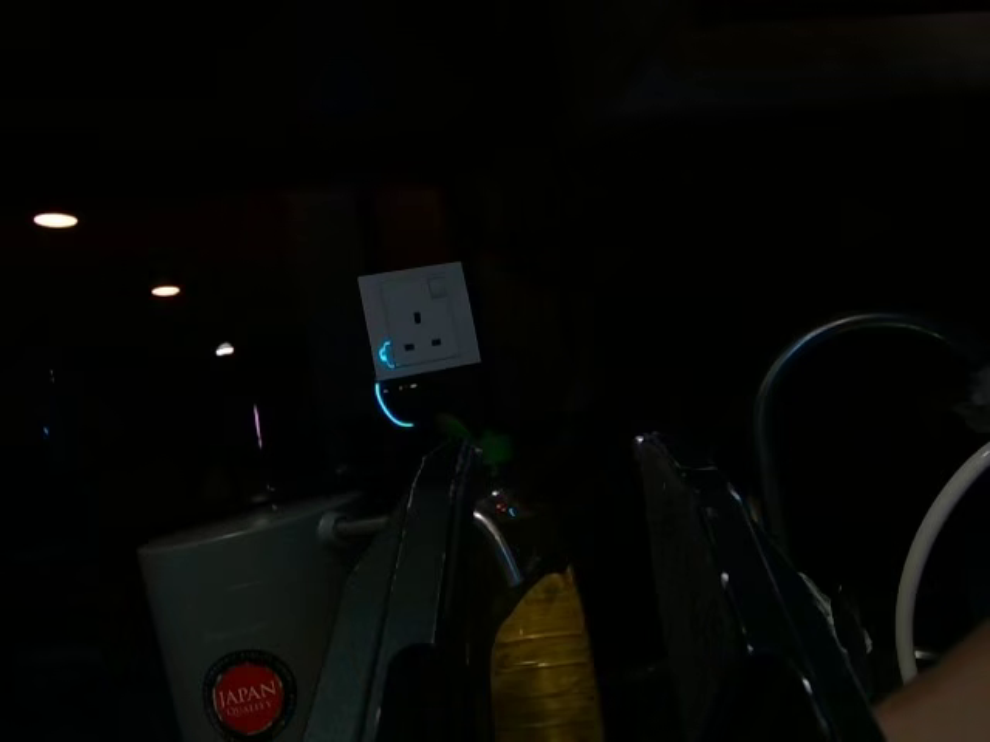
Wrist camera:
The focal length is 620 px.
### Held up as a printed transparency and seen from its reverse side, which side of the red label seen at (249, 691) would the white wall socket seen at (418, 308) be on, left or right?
left

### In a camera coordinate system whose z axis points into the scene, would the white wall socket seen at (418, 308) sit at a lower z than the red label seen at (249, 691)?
no

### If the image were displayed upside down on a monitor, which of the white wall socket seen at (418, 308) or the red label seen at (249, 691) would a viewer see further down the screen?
the white wall socket

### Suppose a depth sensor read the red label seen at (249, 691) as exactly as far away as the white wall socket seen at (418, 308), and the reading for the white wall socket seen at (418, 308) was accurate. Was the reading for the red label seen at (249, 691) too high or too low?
too high

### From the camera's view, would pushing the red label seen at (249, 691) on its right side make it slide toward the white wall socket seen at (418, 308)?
no

